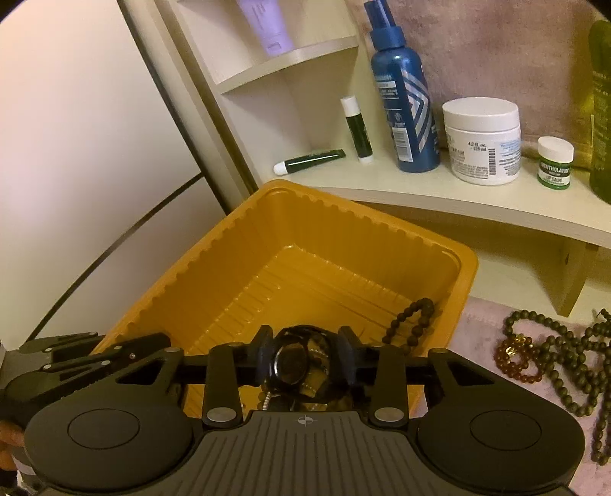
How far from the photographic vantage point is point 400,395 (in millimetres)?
63

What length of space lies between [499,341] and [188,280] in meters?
0.27

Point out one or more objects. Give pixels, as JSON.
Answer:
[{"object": "black watch", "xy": [292, 363]}]

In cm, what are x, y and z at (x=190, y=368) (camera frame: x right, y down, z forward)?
(-4.0, 4.1, 8.1)

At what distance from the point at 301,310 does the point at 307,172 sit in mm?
152

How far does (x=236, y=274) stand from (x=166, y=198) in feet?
0.82

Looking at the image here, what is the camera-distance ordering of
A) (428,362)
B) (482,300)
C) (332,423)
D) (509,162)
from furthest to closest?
(482,300) → (509,162) → (428,362) → (332,423)

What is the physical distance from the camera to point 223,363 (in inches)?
3.18

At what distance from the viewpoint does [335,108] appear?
25.1cm

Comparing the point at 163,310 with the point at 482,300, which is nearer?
the point at 482,300

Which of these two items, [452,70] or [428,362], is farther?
[452,70]

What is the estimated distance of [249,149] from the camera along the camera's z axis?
10.93 inches

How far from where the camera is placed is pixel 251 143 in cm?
27.7

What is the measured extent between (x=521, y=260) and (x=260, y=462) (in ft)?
0.82

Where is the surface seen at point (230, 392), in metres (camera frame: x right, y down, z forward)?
(-0.020, 0.039, 0.065)

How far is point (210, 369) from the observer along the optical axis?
0.08m

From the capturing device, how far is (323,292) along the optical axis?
0.25m

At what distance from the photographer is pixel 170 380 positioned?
6.8 centimetres
